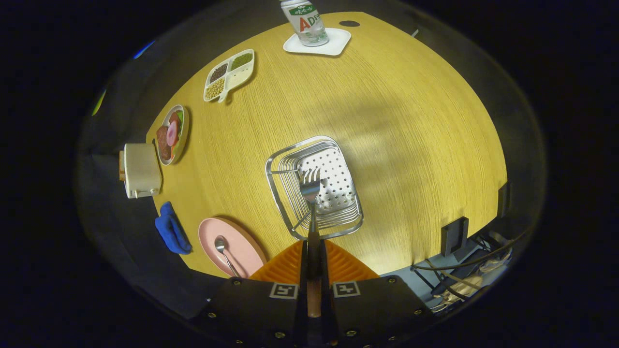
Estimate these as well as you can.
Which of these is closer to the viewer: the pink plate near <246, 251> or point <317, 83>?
Point <317, 83>, by the look of it.
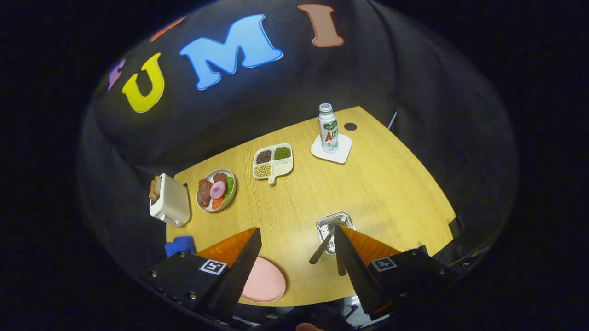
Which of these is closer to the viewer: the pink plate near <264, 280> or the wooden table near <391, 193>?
The pink plate, by the look of it.
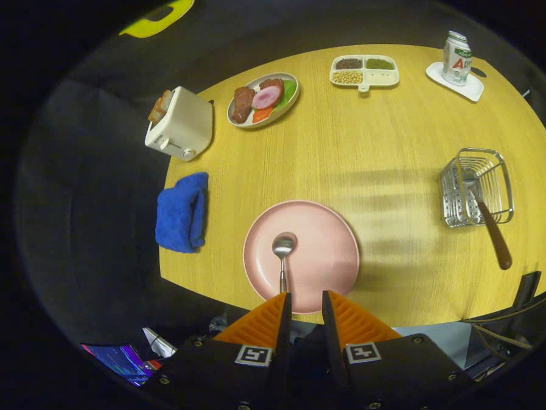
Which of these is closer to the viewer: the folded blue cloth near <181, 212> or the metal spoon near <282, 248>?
The metal spoon, by the look of it.
